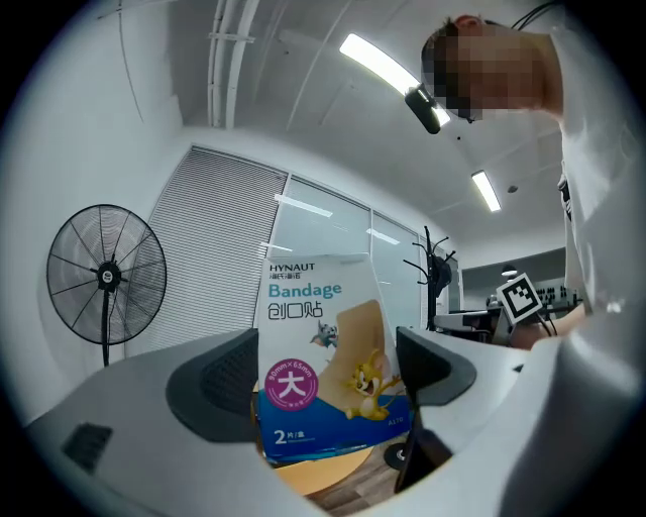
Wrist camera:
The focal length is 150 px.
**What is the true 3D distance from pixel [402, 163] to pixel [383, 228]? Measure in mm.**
1351 millimetres or so.

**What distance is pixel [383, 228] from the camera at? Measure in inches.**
Estimated at 76.9 inches.

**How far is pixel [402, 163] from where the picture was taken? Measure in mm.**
Depth: 2185 millimetres.

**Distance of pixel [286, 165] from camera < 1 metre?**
No

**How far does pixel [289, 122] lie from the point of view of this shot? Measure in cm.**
About 143.2 centimetres from the camera.

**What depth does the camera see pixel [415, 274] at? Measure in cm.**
Looks like 210.9 centimetres.

